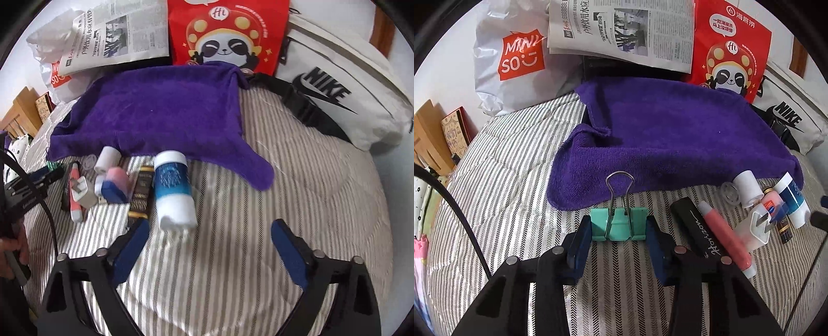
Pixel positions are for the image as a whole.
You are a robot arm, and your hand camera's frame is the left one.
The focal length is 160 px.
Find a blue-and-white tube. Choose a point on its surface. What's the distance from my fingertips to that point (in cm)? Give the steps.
Where the fingertips would meet: at (211, 219), depth ≈ 12.9 cm
Blue-and-white tube: at (173, 188), depth ≈ 13.8 cm
Ahead = object depth − fingertip depth = 13.8 − 12.9 = 0.9 cm
Right of the fingertips ≈ -3.3 cm
Down from the fingertips ≈ -2.4 cm
Total distance = √(ahead² + right² + down²) = √(0.9² + (-3.3)² + (-2.4)²) = 4.2 cm
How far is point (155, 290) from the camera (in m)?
0.118
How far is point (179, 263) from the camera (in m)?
0.135
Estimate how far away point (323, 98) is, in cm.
21.7
